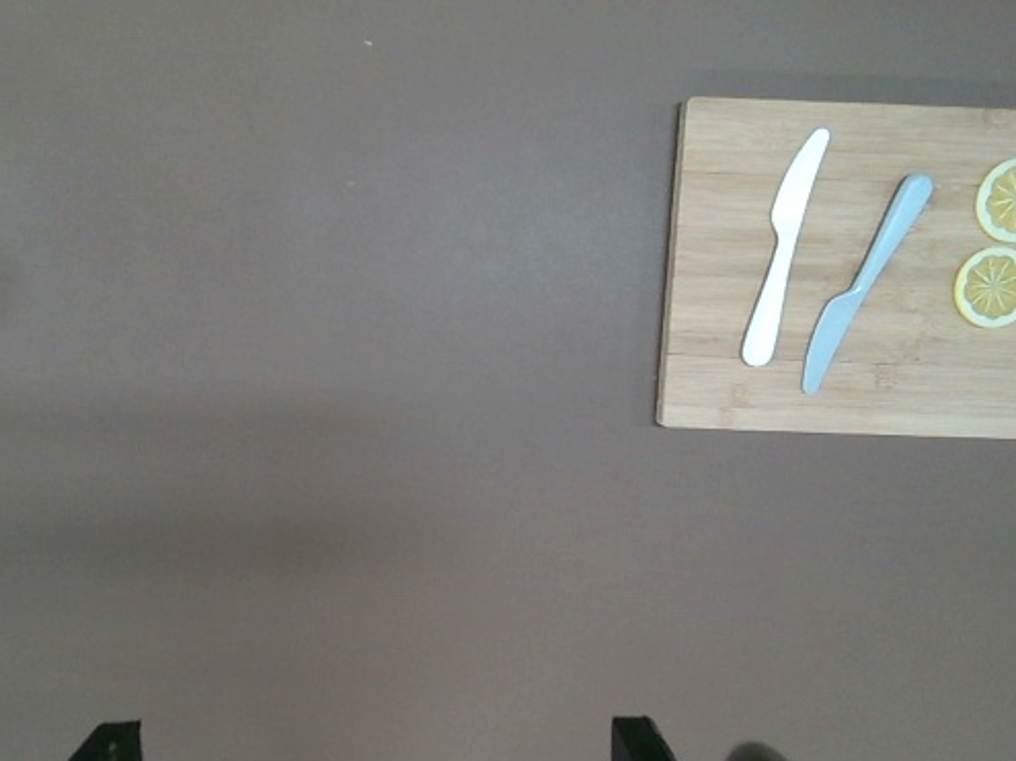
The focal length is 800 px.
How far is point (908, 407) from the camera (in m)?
0.609
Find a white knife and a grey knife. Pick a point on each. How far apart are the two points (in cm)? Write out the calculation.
White knife: pixel (791, 197), depth: about 57.9 cm
Grey knife: pixel (914, 191), depth: about 57.5 cm
Gap across the image: about 8.9 cm
Depth gap = 57.9 - 57.5 = 0.4 cm
Distance = sqrt(gap across the image^2 + depth gap^2) = sqrt(8.9^2 + 0.4^2) = 8.9 cm
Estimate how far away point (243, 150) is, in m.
0.581
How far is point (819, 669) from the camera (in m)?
0.652
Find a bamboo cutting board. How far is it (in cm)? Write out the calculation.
Location: (914, 372)
Edges: (868, 432), (881, 106)
Apparent size = sqrt((881 - 868)^2 + (432 - 106)^2) = 326 px
Actual size: about 24.0 cm
Distance from the camera = focal length * actual size / apparent size = 800 * 24.0 / 326 = 58.9 cm
